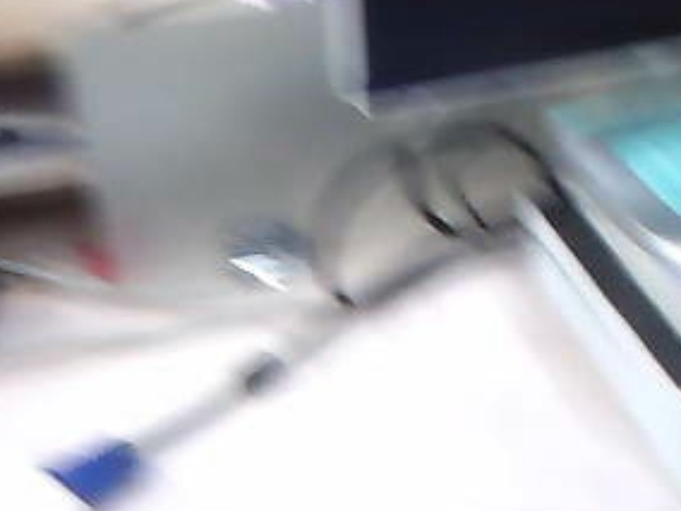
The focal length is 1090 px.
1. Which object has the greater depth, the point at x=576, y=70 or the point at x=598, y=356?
the point at x=598, y=356
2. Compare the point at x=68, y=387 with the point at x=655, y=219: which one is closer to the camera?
the point at x=655, y=219
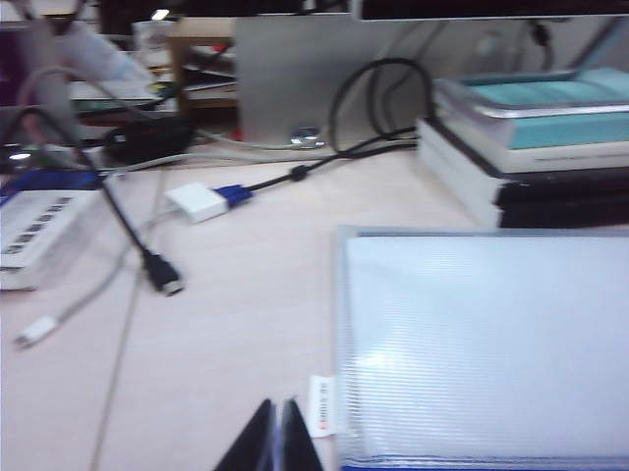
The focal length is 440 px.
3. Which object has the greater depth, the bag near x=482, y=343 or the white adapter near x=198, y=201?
the white adapter
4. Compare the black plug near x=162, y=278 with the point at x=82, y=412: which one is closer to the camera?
the point at x=82, y=412
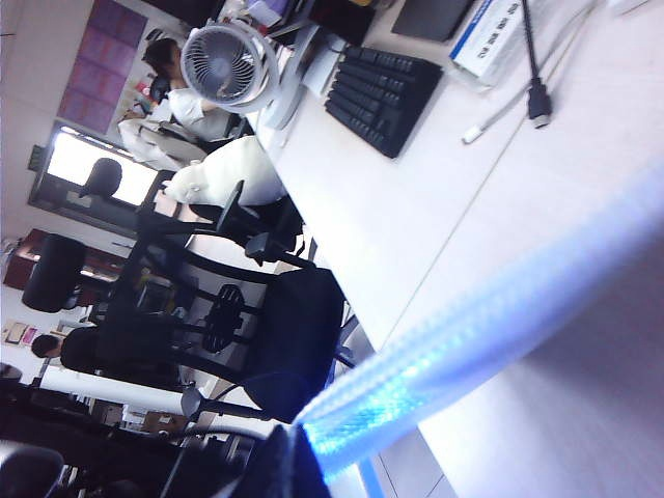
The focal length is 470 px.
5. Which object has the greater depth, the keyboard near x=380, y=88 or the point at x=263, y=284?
the point at x=263, y=284
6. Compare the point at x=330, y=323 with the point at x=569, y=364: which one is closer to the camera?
the point at x=569, y=364
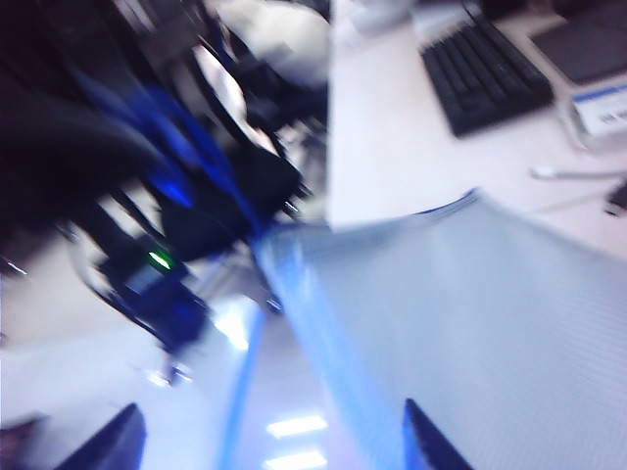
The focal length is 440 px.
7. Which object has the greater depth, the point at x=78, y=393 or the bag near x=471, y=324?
the point at x=78, y=393
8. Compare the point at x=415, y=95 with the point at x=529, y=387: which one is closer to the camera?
the point at x=529, y=387
